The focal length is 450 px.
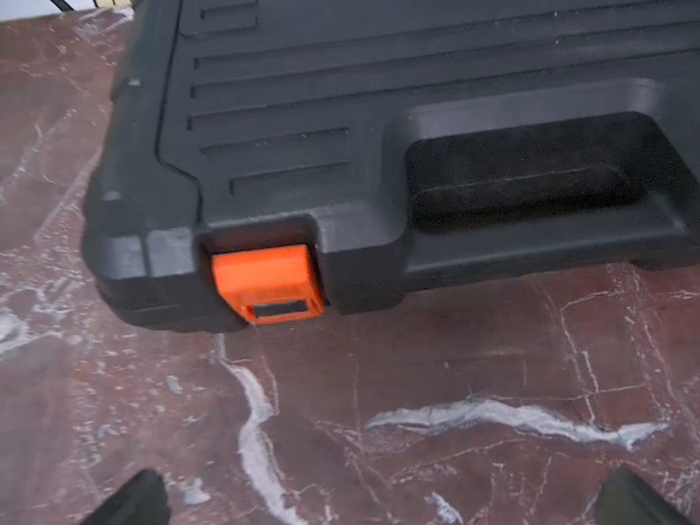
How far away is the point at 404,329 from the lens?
22.5 cm

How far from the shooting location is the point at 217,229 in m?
0.169

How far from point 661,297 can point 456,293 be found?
0.102 metres

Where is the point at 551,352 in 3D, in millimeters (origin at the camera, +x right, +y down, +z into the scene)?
(97, 40, 212)

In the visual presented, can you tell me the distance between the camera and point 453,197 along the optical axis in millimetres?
212

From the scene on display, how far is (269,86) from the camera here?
19.6 centimetres

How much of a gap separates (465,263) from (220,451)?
13.4 cm

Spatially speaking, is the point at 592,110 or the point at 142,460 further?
the point at 142,460

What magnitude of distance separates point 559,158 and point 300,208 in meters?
0.121

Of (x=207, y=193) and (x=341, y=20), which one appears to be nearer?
(x=207, y=193)

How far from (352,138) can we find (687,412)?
18.6cm

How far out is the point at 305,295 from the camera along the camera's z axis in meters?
0.187

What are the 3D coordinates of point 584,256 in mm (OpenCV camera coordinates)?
(101, -3, 185)

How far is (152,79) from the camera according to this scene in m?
0.206

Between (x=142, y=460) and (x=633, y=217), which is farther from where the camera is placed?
(x=142, y=460)

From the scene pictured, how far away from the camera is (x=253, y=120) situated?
189mm

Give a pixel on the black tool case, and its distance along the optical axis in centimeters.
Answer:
(514, 72), 18.7 centimeters

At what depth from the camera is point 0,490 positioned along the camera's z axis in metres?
0.215
